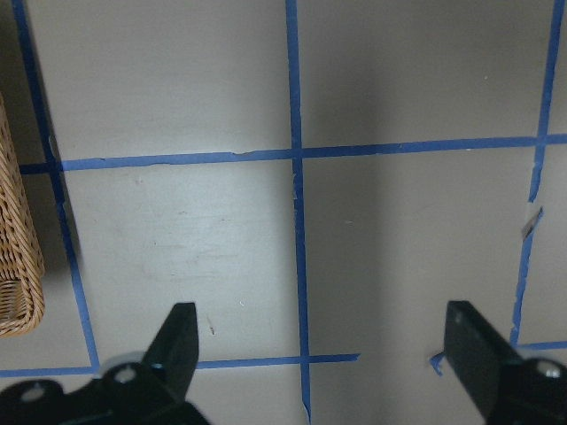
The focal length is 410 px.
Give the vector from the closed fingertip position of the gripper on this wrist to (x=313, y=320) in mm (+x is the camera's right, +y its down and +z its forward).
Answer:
(13, 81, 295)

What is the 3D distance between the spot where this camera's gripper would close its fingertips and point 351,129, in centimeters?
26.5

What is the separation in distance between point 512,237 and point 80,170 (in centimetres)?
43.9

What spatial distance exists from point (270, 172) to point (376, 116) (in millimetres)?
114

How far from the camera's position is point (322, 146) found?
39.7 cm

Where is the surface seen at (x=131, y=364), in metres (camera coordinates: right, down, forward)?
(-0.039, 0.038, 0.103)

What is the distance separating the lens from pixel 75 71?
0.37 metres

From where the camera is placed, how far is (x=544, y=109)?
39.0cm

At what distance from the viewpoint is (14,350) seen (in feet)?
1.50

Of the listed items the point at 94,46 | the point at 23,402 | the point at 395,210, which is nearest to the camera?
the point at 23,402

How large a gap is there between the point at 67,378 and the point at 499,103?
21.38 inches

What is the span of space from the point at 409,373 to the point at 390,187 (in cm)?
22.5

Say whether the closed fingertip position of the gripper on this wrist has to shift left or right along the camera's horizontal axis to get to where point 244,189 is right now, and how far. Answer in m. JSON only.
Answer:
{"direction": "left", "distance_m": 0.057}

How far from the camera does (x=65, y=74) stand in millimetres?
373

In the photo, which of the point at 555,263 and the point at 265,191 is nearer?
the point at 265,191

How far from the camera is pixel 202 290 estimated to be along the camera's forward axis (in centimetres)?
44.1

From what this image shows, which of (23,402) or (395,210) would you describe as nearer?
(23,402)

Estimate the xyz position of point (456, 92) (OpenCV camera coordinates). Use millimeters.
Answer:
(154, -110, 385)

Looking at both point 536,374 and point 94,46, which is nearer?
point 536,374

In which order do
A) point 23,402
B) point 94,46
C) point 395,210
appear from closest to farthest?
point 23,402 → point 94,46 → point 395,210

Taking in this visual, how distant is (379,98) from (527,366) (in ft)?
1.04

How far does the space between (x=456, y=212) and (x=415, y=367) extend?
0.618 feet

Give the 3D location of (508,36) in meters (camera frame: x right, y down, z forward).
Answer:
(0.196, -0.157, 0.370)

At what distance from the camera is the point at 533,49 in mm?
374

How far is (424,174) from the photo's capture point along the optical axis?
1.337 ft

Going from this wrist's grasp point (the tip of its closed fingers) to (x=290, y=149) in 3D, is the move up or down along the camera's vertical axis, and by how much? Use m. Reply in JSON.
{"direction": "up", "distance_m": 0.098}

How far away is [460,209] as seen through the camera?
419mm
